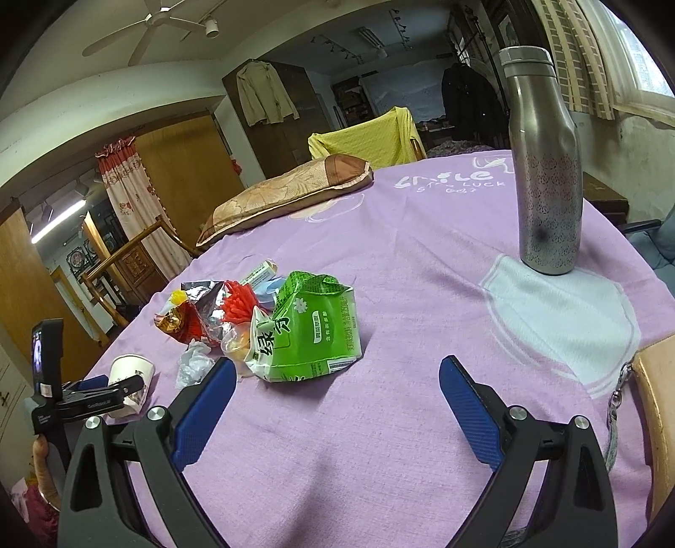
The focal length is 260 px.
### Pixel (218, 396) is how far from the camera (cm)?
Approximately 9.0 cm.

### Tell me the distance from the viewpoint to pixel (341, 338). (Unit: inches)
Estimated at 8.0 in.

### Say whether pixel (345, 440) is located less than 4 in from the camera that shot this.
no

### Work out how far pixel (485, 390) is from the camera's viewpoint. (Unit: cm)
About 7.8 cm.

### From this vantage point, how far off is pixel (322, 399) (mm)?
Roughly 185 mm from the viewpoint.

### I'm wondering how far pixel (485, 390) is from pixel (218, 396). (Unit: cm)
Close to 10.2 cm.

